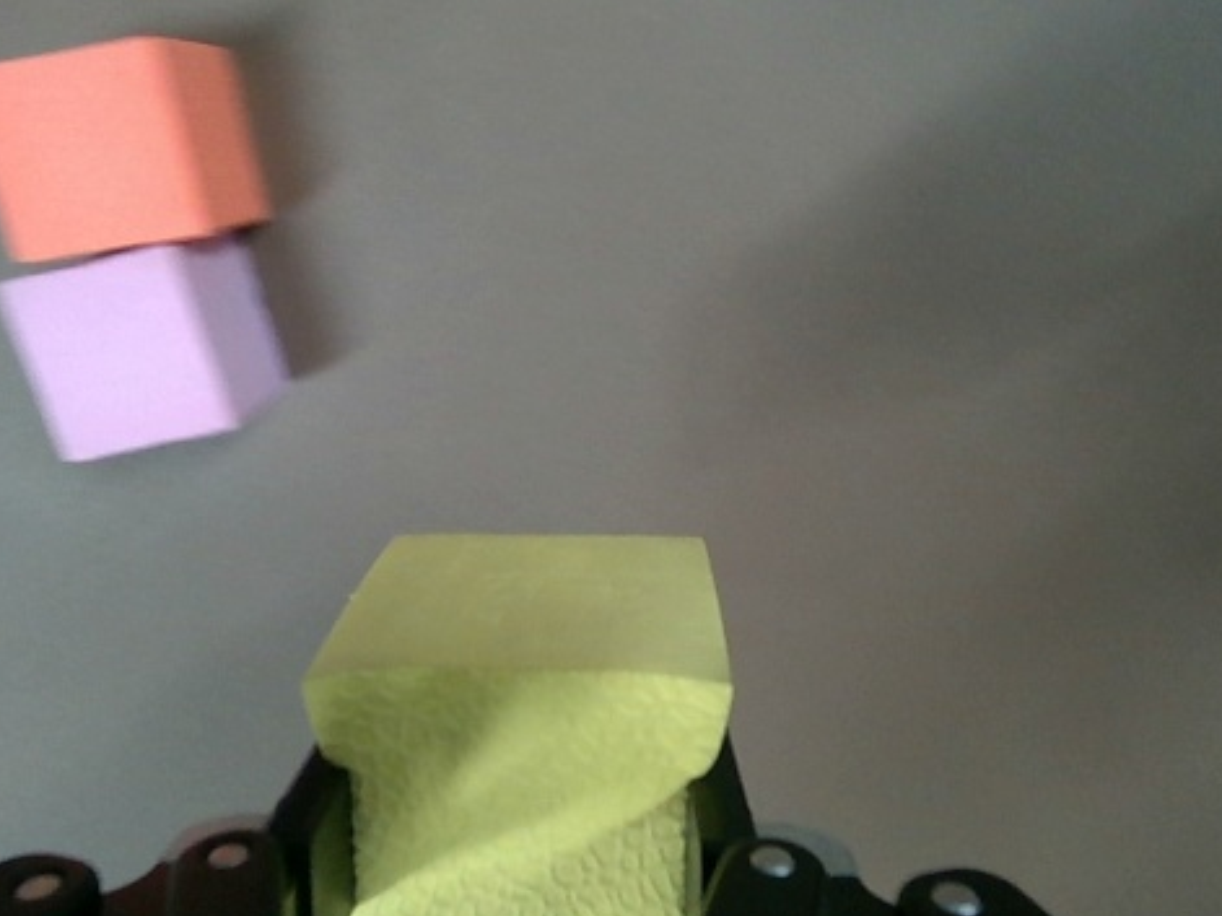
1. Moving the orange block near (118, 141) the greatest distance sideways to touch a side border, which border, right or left, would it touch?
right
2. Using clock directions with 12 straight ahead, is the orange block near (118, 141) nearer 9 o'clock or 3 o'clock for someone in front of the camera facing it?
3 o'clock
